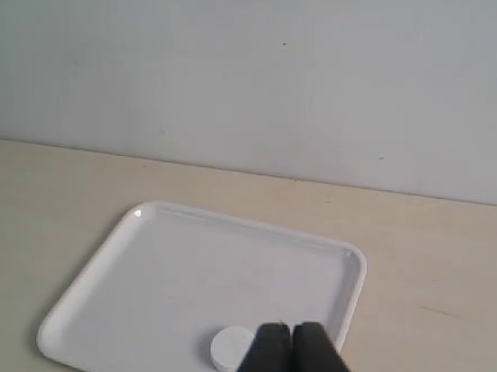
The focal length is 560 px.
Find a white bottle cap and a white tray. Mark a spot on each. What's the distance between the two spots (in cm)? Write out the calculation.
White bottle cap: at (231, 344), depth ≈ 49.7 cm
White tray: at (180, 271), depth ≈ 56.7 cm
Gap in the image plane ≈ 8.1 cm
Depth gap = 56.7 - 49.7 = 7.0 cm
Total distance = √(gap in the image plane² + depth gap²) = √(8.1² + 7.0²) = 10.7 cm
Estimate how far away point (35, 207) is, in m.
0.63
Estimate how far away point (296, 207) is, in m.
0.63
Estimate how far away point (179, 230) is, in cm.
61.0
